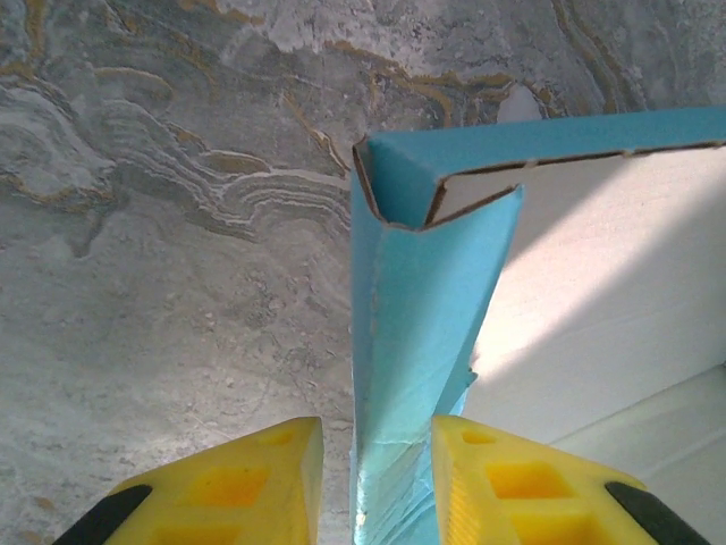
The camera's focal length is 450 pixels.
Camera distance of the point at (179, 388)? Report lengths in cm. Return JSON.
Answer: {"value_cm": 11.7}
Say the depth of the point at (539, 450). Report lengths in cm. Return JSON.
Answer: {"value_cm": 7.3}
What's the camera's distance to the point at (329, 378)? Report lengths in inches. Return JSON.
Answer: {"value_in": 5.3}
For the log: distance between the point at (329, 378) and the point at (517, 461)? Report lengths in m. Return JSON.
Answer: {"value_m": 0.073}
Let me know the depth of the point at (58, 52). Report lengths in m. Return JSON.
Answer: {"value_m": 0.097}
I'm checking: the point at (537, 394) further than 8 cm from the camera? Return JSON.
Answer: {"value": true}
